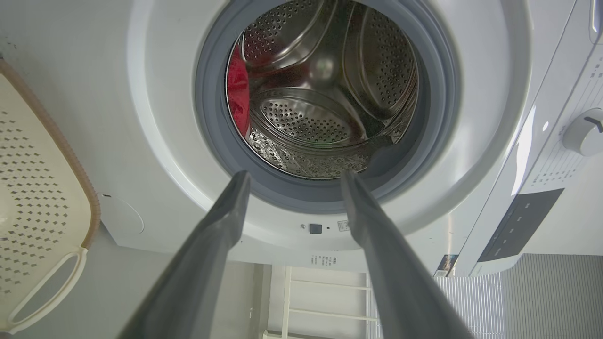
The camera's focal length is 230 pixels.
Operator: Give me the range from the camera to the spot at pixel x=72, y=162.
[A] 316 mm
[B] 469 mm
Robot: A
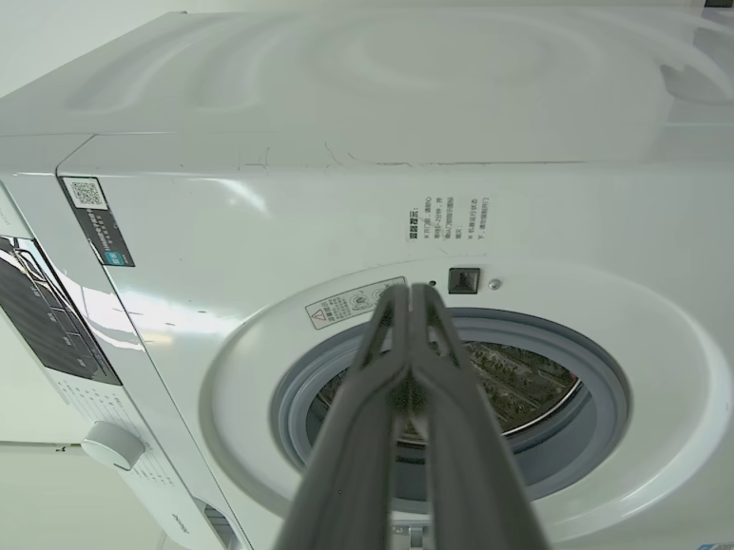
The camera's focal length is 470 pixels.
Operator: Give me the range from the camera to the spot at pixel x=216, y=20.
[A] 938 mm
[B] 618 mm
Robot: B
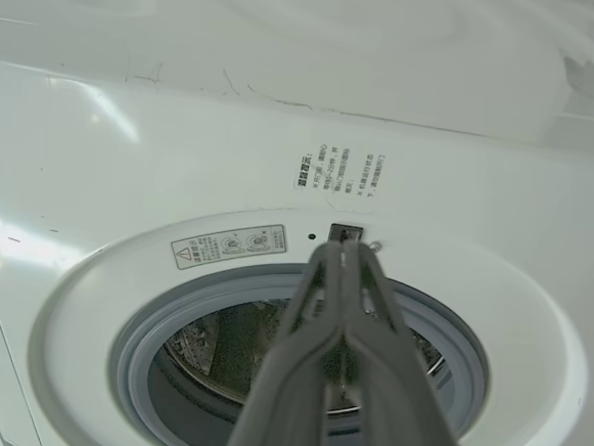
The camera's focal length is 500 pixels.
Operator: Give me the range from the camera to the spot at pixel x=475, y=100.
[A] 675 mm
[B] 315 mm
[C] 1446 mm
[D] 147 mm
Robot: B
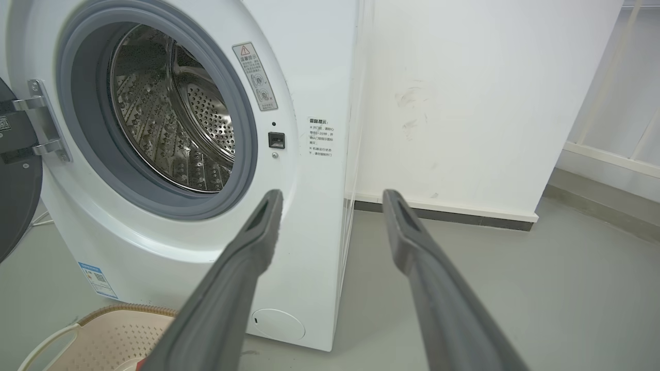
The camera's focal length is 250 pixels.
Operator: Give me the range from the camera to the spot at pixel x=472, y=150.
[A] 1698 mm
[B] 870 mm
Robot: B
